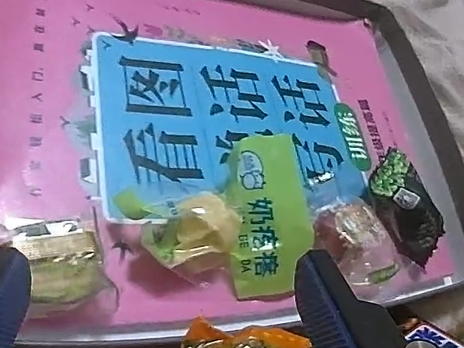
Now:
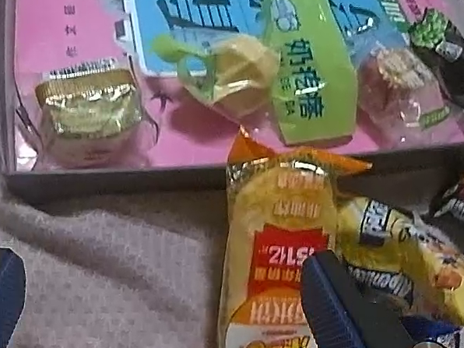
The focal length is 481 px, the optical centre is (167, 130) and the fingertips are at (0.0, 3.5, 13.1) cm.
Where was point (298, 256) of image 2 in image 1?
out of view
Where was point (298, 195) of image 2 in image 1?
out of view
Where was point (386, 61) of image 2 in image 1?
[344, 220]
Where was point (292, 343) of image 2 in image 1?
out of view
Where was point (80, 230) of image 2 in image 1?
out of view
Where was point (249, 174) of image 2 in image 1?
out of view
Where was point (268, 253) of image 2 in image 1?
out of view
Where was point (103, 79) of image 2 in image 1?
[68, 242]
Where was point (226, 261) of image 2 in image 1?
out of view
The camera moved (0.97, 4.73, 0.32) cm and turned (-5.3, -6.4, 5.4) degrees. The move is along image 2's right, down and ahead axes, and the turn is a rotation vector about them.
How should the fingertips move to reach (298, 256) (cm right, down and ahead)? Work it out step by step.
Same point in image 1: out of view, so can't triangulate
Estimated depth ≈ 15.0 cm
Right of the camera ≈ 4.3 cm
Down from the camera ≈ 4.1 cm
From the fingertips = (right, down, depth) - fingertips = (4.3, 4.1, 15.0) - (0.0, 3.5, 13.1) = (4.3, 0.6, 1.9) cm
Between the fingers? no
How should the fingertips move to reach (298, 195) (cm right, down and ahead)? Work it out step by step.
Same point in image 1: out of view, so can't triangulate
Estimated depth ≈ 15.0 cm
Right of the camera = (x - centre x) · depth / focal length = (298 - 167) · 15.0 / 481 = 4.1 cm
Down from the camera = (y - centre y) · depth / focal length = (195 - 130) · 15.0 / 481 = 2.0 cm
From the fingertips = (right, down, depth) - fingertips = (4.1, 2.0, 15.0) - (0.0, 3.5, 13.1) = (4.1, -1.5, 1.9) cm
Between the fingers? no
